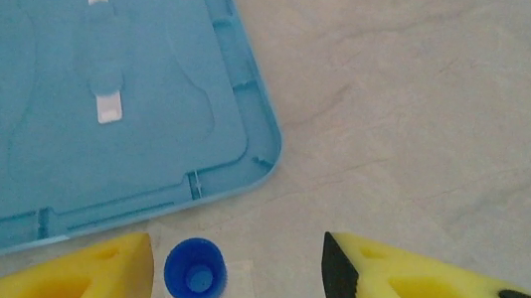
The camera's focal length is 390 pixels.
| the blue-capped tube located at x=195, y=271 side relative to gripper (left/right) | left |
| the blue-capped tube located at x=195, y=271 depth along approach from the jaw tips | 0.5 cm |
